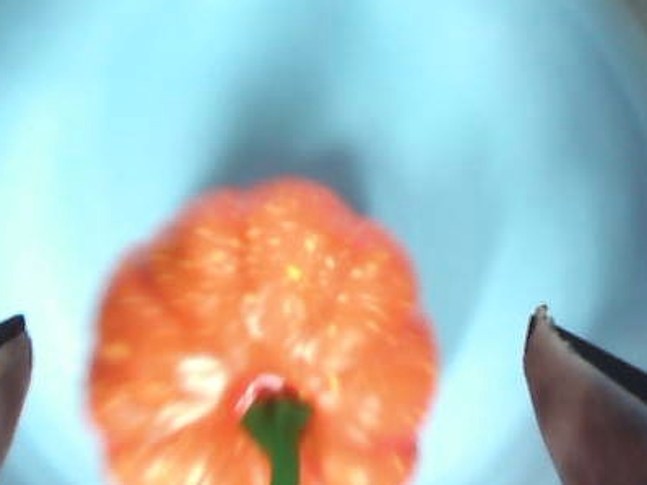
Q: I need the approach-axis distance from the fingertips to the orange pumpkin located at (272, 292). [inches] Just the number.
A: 0.4
